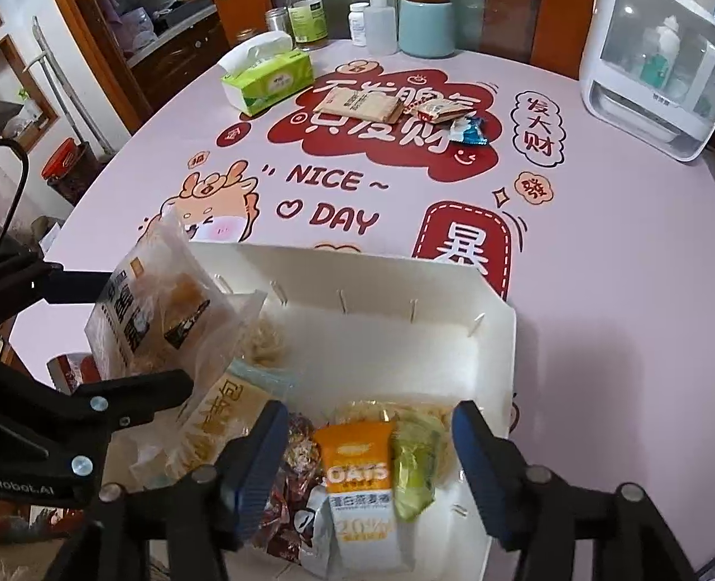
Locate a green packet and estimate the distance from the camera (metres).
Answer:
[417,464], 0.204 metres

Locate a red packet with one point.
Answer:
(286, 498)

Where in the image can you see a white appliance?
[660,68]

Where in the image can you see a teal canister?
[428, 23]

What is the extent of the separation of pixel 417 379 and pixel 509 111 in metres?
0.431

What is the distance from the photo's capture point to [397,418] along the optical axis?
226 mm

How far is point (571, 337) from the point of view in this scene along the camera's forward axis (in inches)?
10.52

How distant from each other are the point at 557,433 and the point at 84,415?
30.8cm

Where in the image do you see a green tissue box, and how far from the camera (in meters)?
(269, 73), 0.450 meters

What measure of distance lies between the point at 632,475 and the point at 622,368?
0.342ft

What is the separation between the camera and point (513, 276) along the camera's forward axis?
0.304 metres

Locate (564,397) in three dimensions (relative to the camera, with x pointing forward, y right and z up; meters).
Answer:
(0.244, 0.177, -0.089)

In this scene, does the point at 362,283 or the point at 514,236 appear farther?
the point at 514,236

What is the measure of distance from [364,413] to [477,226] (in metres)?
0.221

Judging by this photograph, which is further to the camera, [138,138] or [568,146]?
[138,138]

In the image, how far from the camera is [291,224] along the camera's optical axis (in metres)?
0.364

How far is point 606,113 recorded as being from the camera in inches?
16.02

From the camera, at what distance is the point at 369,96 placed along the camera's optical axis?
0.452 m

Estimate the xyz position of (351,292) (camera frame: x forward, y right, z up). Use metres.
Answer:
(0.284, -0.005, -0.002)

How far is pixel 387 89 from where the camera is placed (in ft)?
1.599

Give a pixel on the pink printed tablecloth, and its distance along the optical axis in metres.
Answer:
(620, 280), 0.287 metres

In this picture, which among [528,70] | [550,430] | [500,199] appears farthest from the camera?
[528,70]

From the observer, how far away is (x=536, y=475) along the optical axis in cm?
6.4
